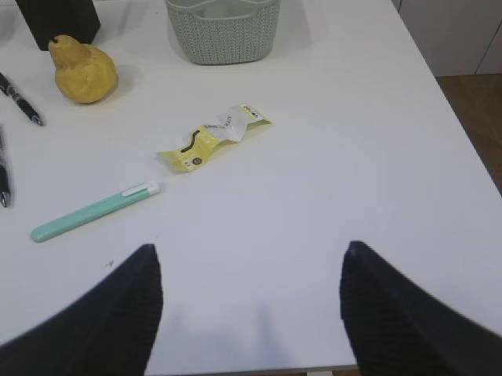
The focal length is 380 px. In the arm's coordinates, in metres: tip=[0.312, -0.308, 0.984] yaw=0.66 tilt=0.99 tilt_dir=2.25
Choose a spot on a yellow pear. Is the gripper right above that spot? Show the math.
Yellow pear: pixel (86, 70)
Spot straight below the gripper: (252, 353)
Gap right in the image ≈ -0.192 m
Gap up in the image ≈ 0.310 m
Image right, in the arm's axes = (cos(yaw), sin(yaw)) = (cos(0.66), sin(0.66)) = (0.790, 0.613)
Image up, in the arm's axes = (-sin(yaw), cos(yaw)) = (-0.613, 0.790)
Move = gap right · image right + gap up · image up = -0.192 · (0.790, 0.613) + 0.310 · (-0.613, 0.790) = (-0.342, 0.127) m
Goal = tip + move = (0.312, -0.308) + (-0.342, 0.127) = (-0.030, -0.181) m
Length of the move = √((-0.342)² + 0.127²) = 0.365 m
Lined up (within 0.02 m)? 0.365 ≥ 0.02, so no
